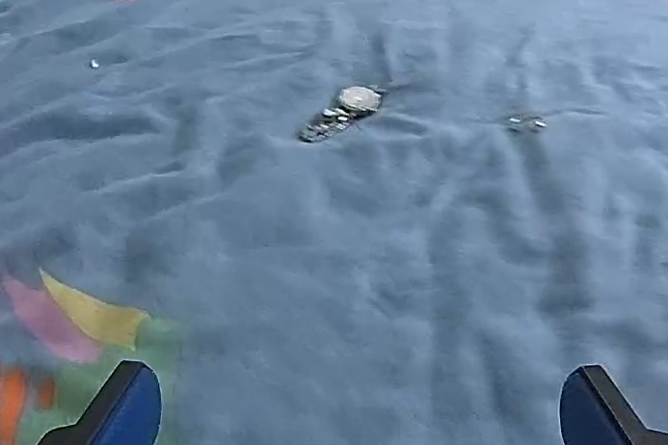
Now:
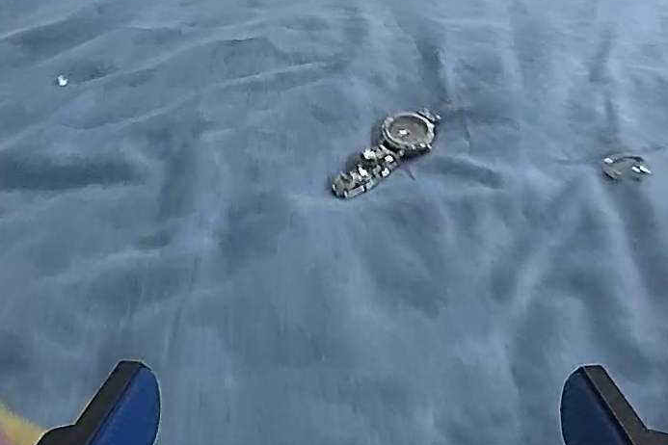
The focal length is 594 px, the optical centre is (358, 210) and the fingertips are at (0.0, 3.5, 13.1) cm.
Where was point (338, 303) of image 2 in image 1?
[302, 208]
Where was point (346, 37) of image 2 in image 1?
[316, 34]
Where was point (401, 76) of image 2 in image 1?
[355, 61]
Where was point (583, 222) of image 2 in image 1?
[489, 160]
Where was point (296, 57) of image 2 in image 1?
[276, 48]
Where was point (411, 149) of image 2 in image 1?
[361, 111]
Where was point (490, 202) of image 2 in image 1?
[417, 145]
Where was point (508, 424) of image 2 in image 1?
[425, 289]
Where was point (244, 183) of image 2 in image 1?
[236, 130]
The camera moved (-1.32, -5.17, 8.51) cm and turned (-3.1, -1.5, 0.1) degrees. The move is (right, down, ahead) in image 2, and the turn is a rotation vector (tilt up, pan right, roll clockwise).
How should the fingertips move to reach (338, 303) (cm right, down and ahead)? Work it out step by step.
In image 1: (302, 208)
Lens distortion: small
Without the rotation = (302, 208) rotated by (3.1, 1.5, -0.1) degrees = (318, 176)
Disparity in y = 176 - 303 = -127 px
Pixels from centre = 176 - 210 = -34 px
Depth = (focal length * move down - pixels from centre * move ahead) / disparity = (594 * (-5.17) - (-34) * 8.51) / (-127) = (-3070.98 - (-289.34)) / (-127) = -2781.64 / (-127) = 21.9 cm
Right of the camera = (x - centre x) * depth / focal length = (338 - 358) * 21.9 / 594 = -0.7 cm
Down from the camera = (y - centre y) * depth / focal length = (303 - 210) * 21.9 / 594 = 3.4 cm
From the fingertips = (right, down, depth) - fingertips = (-0.7, 3.4, 21.9) - (0.0, 3.5, 13.1) = (-0.7, -0.1, 8.8) cm
Between the fingers? no
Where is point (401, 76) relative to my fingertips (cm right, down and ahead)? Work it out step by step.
In image 1: (355, 61)
Lens distortion: small
Without the rotation = (355, 61) rotated by (3.1, 1.5, -0.1) degrees = (370, 26)
Disparity in y = 26 - 76 = -50 px
Pixels from centre = 26 - 210 = -184 px
Depth = (focal length * move down - pixels from centre * move ahead) / disparity = (594 * (-5.17) - (-184) * 8.51) / (-50) = (-3070.98 - (-1565.84)) / (-50) = -1505.14 / (-50) = 30.1 cm
Right of the camera = (x - centre x) * depth / focal length = (401 - 358) * 30.1 / 594 = 2.2 cm
Down from the camera = (y - centre y) * depth / focal length = (76 - 210) * 30.1 / 594 = -6.8 cm
From the fingertips = (right, down, depth) - fingertips = (2.2, -6.8, 30.1) - (0.0, 3.5, 13.1) = (2.2, -10.3, 17.0) cm
Between the fingers? no
